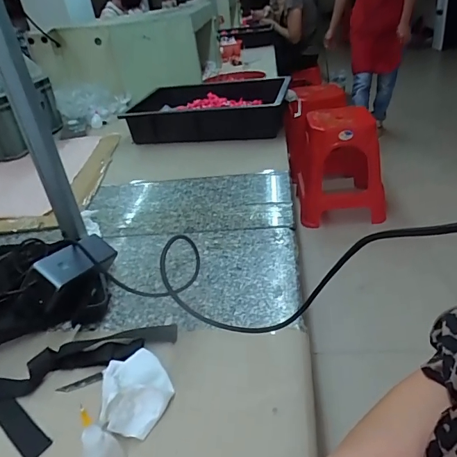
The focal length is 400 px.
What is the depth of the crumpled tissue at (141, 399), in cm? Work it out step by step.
Edges: (142, 348), (142, 440)
Actual size ≈ 9.2 cm
Apparent size = 440 − 348 = 92 px
Distance = focal length × actual size ÷ apparent size = 400 × 9.2 ÷ 92 = 40.0 cm
